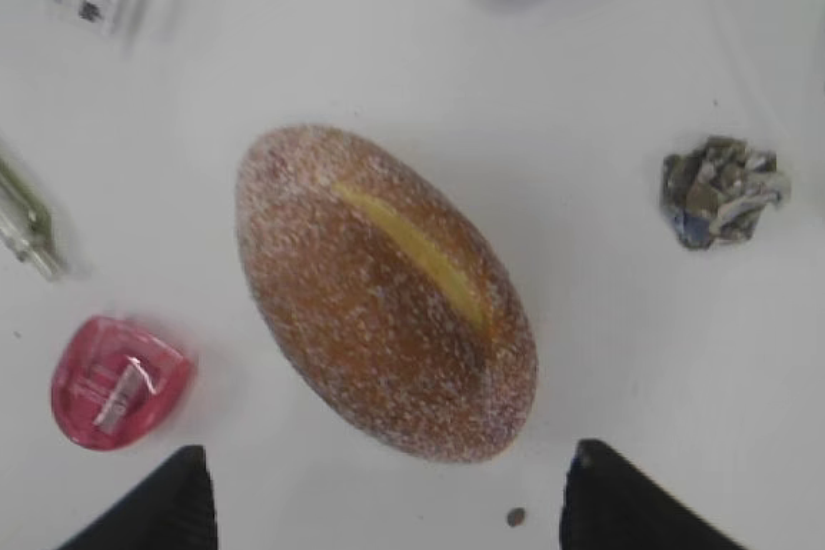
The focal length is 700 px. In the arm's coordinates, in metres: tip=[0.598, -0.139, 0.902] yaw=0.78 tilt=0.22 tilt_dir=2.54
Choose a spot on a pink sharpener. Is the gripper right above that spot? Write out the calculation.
Pink sharpener: at (117, 383)
Where the gripper would land: (389, 372)
Error right in the image: about -0.087 m
Error up in the image: about -0.018 m
Image right, in the arm's axes = (cos(yaw), sin(yaw)) = (cos(0.78), sin(0.78)) = (0.711, 0.703)
Image up, in the arm's axes = (-sin(yaw), cos(yaw)) = (-0.703, 0.711)
Move = error right * image right + error up * image up = -0.087 * (0.711, 0.703) + (-0.018) * (-0.703, 0.711) = (-0.049, -0.074) m
Goal = tip + move = (0.598, -0.139) + (-0.049, -0.074) = (0.549, -0.213) m
Distance to move = sqrt((-0.049)^2 + (-0.074)^2) = 0.089 m
Lined up (within 0.02 m)? 0.089 >= 0.02, so no
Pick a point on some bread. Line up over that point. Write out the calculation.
Bread: at (382, 293)
Where the gripper would land: (389, 372)
Error right in the image: about -0.002 m
Error up in the image: about 0.020 m
Image right, in the arm's axes = (cos(yaw), sin(yaw)) = (cos(0.78), sin(0.78)) = (0.711, 0.703)
Image up, in the arm's axes = (-sin(yaw), cos(yaw)) = (-0.703, 0.711)
Move = error right * image right + error up * image up = -0.002 * (0.711, 0.703) + 0.020 * (-0.703, 0.711) = (-0.015, 0.013) m
Goal = tip + move = (0.598, -0.139) + (-0.015, 0.013) = (0.583, -0.126) m
Distance to move = sqrt((-0.015)^2 + 0.013^2) = 0.01985 m
Already lined up (within 0.02 m)? 0.01985 < 0.02, so yes
